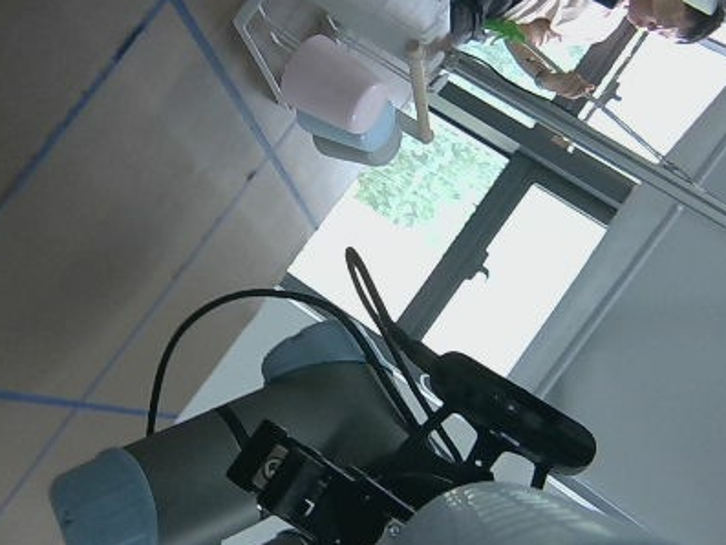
From the camera, the point at (x=580, y=130) is more distant than the point at (x=370, y=370) by 0.89 m.
The nearer to the camera, of the point at (x=533, y=448) and the point at (x=234, y=183), is the point at (x=533, y=448).
Straight-line distance, the point at (x=4, y=143) to the point at (x=580, y=130): 1.03 m.
In camera coordinates, the point at (x=4, y=143) has a depth of 0.63 m.
In the real scene, the point at (x=167, y=97) and the point at (x=533, y=448) are separated by 0.53 m, point to point.
In camera coordinates, the point at (x=167, y=97) has a depth of 0.79 m.
Judging by eye, the point at (x=75, y=317) is 0.89 m from the camera.
